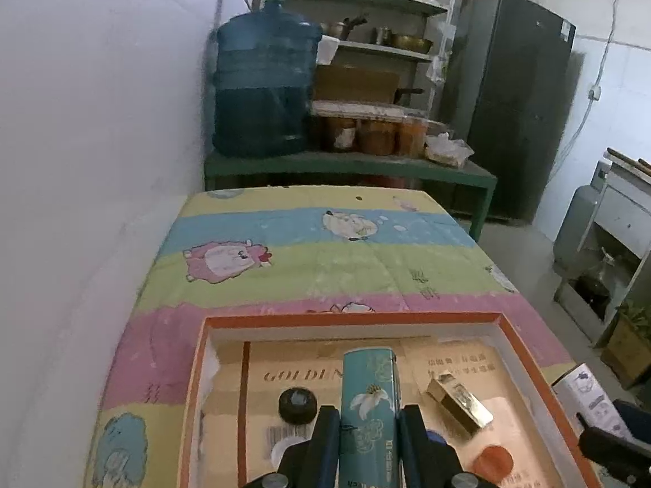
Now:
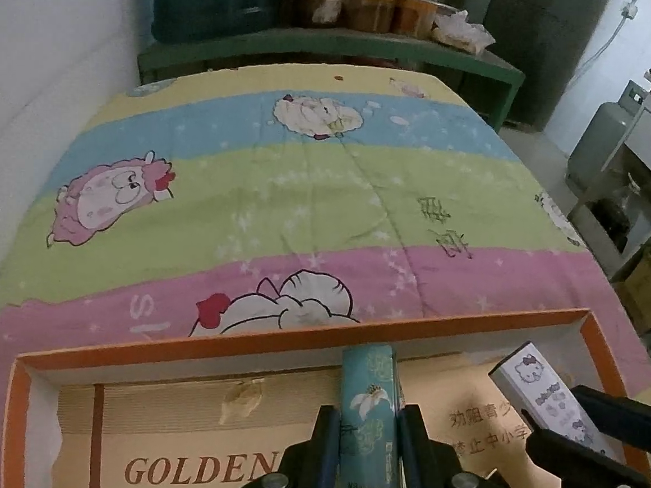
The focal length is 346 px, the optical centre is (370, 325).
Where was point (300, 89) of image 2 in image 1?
[336, 207]
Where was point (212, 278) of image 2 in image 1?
[306, 303]
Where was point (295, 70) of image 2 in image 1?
[329, 191]
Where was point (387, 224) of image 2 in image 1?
[393, 283]
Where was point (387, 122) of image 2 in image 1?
[392, 228]
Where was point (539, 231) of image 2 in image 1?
[484, 286]
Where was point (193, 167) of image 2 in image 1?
[282, 251]
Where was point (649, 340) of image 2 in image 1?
[635, 390]
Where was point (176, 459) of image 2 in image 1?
[294, 369]
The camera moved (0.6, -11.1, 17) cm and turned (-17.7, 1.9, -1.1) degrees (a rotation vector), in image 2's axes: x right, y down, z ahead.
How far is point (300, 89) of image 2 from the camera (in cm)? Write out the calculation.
Match in image 1: (336, 207)
Lens distortion: too large to triangulate
Depth by eye ≈ 31.8 cm
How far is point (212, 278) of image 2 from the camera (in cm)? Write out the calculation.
Match in image 1: (306, 303)
Lens distortion: too large to triangulate
Depth by eye ≈ 17.2 cm
